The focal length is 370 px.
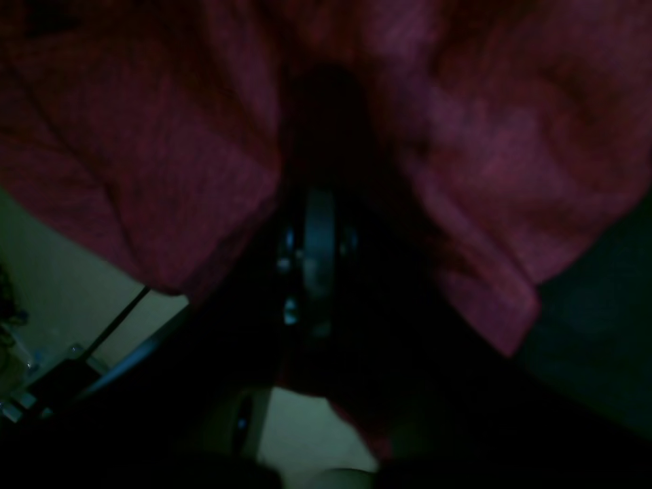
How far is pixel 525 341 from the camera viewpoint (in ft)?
0.41

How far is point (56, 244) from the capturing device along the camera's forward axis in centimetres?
148.6

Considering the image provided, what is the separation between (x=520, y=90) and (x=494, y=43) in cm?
1.3

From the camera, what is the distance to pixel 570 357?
0.12 m

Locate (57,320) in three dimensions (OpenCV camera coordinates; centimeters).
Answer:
(-125.7, 35.5, 173.1)

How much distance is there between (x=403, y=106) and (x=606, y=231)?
66 mm

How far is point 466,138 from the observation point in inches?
3.87

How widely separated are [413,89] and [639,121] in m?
0.05

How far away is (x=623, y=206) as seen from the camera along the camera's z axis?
9.4 centimetres

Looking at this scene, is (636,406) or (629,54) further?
(636,406)

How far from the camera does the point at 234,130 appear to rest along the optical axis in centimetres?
11.6

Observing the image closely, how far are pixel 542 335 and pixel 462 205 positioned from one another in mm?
56

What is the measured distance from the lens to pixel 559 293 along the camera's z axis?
0.373 feet

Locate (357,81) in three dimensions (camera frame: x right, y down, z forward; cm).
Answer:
(0.9, -4.6, 10.5)

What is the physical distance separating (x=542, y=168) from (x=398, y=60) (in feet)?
0.15

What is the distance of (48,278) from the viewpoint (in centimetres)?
161.1

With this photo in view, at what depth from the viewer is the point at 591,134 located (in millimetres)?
91

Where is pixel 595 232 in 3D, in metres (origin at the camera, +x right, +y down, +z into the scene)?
(0.073, -0.003, 0.100)

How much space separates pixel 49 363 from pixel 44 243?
707 millimetres
